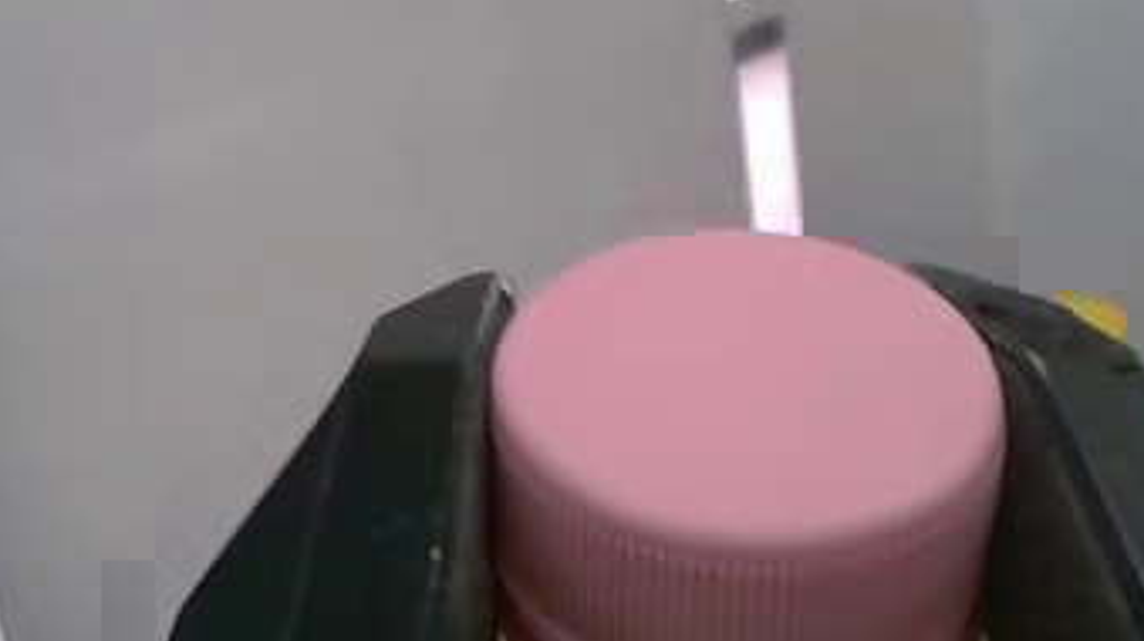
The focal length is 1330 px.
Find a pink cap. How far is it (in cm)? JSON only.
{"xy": [747, 426], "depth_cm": 7.4}
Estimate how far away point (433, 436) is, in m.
0.072
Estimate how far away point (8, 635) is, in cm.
59.9
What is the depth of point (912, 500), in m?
0.069
